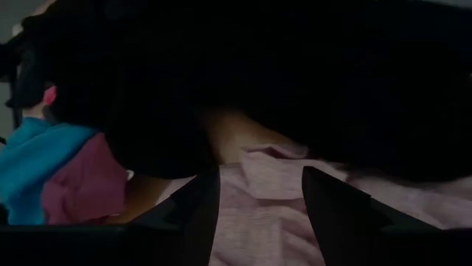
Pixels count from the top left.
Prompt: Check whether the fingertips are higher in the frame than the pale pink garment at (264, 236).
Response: Yes.

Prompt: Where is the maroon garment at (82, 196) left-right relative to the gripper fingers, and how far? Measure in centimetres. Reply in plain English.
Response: Compared with the fingertips, the maroon garment at (82, 196) sits off to the side by 16.3 cm left.

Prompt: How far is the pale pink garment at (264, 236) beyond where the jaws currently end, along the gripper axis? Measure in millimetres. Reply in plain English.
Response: The forward distance from the fingertips along the gripper's pointing direction to the pale pink garment at (264, 236) is 44 mm.

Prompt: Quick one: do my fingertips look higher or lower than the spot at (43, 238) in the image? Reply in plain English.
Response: In the image, the fingertips appear higher than the spot at (43, 238).

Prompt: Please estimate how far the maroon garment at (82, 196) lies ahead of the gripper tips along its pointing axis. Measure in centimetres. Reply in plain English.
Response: Looking down the gripper's axis, the fingertips are behind the maroon garment at (82, 196) by 10.1 cm.

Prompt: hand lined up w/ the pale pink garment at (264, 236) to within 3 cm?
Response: No.

